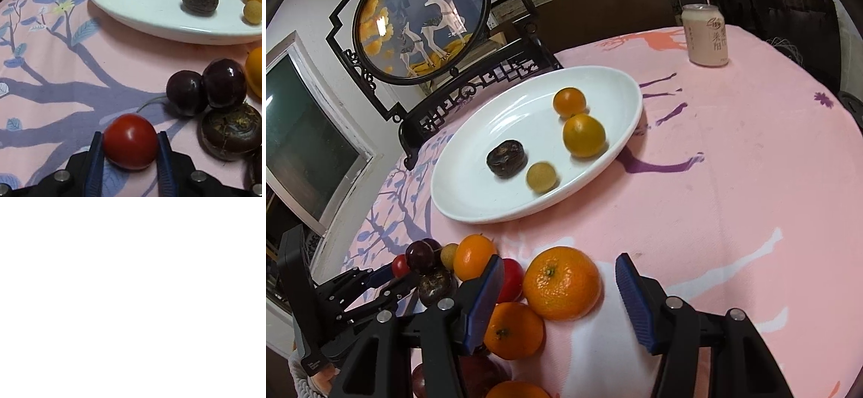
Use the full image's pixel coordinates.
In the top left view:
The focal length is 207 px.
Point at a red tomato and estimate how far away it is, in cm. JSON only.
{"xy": [131, 146], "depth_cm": 10.4}
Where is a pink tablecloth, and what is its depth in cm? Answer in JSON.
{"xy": [49, 46], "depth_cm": 20.5}
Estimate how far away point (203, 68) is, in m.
0.164
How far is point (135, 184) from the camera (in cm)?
11.3
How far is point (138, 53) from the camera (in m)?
0.182
